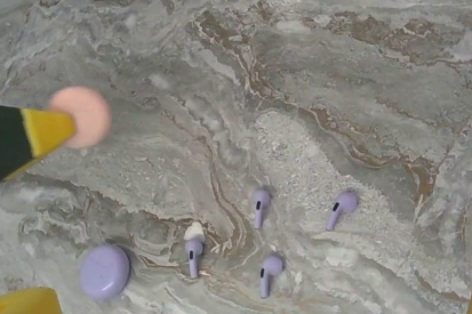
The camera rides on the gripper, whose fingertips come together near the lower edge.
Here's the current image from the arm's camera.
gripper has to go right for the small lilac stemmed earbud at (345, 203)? Yes
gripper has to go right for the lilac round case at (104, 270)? No
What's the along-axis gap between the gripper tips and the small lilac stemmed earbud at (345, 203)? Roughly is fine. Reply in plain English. Looking down the gripper's axis, the fingertips are behind the small lilac stemmed earbud at (345, 203) by 22 centimeters.
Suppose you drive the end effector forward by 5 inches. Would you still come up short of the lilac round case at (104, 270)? Yes
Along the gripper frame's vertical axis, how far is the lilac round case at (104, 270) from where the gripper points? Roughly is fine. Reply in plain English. The TCP, moving up or down in gripper coordinates to center on the lilac round case at (104, 270), needs to go 21 centimeters down.
